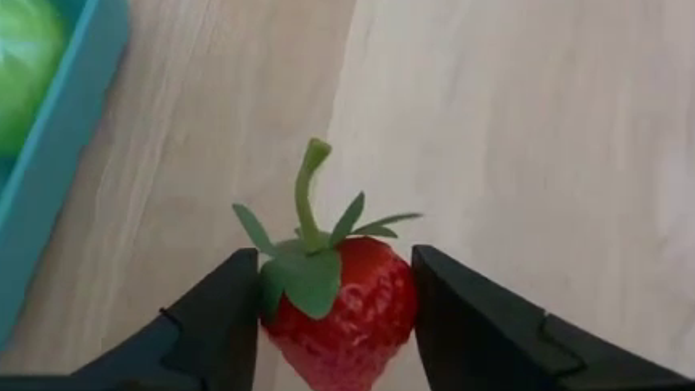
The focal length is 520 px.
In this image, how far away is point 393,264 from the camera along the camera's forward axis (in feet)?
0.329

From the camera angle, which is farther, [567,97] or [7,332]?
[567,97]

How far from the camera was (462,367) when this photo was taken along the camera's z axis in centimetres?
8.3

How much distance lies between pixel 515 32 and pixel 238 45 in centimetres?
8.9

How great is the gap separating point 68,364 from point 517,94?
152mm

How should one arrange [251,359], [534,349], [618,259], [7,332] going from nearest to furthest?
[534,349], [251,359], [7,332], [618,259]

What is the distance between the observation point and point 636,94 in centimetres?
16.9

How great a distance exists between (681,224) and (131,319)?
6.15 inches

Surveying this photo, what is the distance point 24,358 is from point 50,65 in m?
0.079

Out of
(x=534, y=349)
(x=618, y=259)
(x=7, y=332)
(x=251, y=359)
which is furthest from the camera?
(x=618, y=259)

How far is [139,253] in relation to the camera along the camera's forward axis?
14.3cm

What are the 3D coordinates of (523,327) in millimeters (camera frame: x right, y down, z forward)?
(23, 17, 72)

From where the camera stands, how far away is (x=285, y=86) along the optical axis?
0.528 feet

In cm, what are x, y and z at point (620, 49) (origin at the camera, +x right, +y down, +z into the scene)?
(8.5, -4.6, 17.3)

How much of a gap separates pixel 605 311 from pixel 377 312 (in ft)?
0.277

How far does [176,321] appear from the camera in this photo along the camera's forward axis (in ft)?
0.224

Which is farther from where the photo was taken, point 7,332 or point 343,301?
point 7,332

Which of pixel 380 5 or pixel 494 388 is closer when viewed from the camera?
pixel 494 388

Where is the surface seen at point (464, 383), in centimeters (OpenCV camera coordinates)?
(1.7, 2.8, 8.2)

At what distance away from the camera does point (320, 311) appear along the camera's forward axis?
0.300ft

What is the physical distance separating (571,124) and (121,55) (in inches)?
5.59

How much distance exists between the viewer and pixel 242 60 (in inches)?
6.39

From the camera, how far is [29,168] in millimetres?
110
